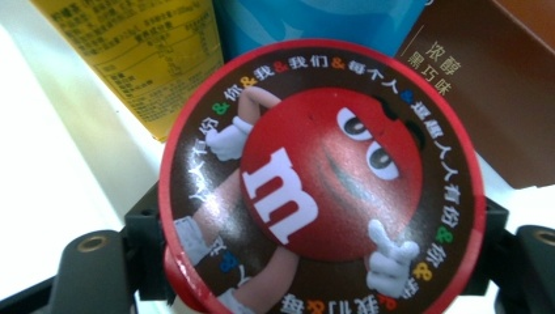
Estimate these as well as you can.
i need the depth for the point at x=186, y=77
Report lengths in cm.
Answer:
10.7 centimeters.
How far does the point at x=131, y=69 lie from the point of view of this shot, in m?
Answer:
0.088 meters.
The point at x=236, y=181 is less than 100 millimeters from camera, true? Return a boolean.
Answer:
True
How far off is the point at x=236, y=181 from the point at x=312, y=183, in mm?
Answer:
16 millimeters.
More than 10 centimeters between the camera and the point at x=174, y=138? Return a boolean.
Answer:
False
